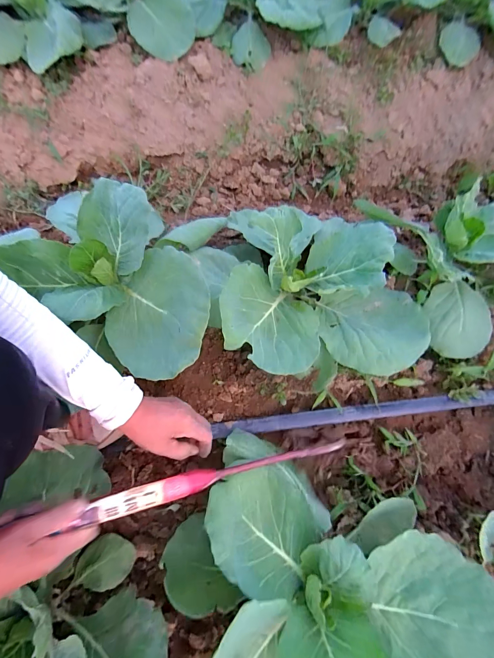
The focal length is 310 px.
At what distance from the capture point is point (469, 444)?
0.50 meters

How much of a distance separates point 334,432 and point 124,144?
809 millimetres

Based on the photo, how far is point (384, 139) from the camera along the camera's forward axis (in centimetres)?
77.1

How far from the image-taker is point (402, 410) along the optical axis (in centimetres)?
46.5

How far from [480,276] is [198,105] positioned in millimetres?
733

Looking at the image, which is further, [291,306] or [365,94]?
[365,94]

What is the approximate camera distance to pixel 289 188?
0.77 meters

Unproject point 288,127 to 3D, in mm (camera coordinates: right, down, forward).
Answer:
(102, -497, 752)

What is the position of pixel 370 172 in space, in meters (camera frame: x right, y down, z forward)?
(0.323, -0.409, 0.798)

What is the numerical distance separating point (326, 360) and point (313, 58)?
2.629 feet

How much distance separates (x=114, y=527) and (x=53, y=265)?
39.1cm

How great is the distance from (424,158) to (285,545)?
927mm

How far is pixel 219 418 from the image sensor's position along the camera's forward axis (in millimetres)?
467

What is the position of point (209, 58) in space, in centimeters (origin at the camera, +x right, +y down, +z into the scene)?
(-9.4, -67.7, 76.4)

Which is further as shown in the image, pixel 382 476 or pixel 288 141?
pixel 288 141

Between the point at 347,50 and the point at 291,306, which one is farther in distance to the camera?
the point at 347,50

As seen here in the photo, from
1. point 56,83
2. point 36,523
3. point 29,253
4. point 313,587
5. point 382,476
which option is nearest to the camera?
point 36,523

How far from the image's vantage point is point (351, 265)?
47.0 centimetres

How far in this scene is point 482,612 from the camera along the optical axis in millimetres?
348

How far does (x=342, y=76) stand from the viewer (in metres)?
0.77

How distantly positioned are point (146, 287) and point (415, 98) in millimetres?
829

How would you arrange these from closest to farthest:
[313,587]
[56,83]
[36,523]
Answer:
[36,523], [313,587], [56,83]

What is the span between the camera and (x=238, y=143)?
738 mm
